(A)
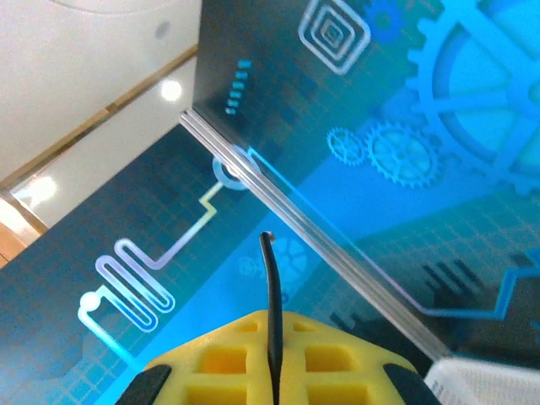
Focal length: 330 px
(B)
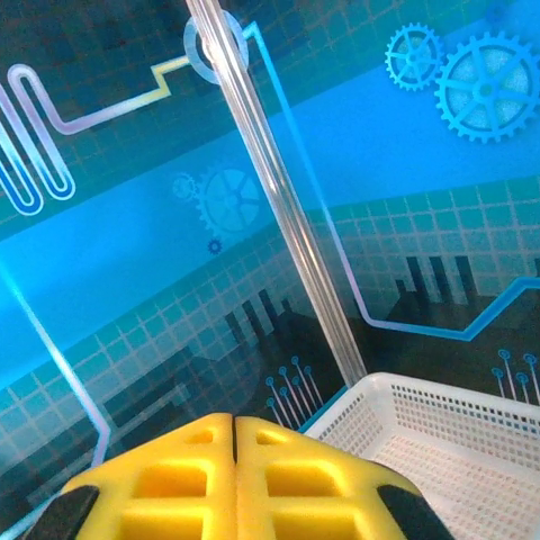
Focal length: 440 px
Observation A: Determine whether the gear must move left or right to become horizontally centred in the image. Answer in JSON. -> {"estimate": "left"}
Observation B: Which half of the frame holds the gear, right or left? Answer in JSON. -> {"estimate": "right"}
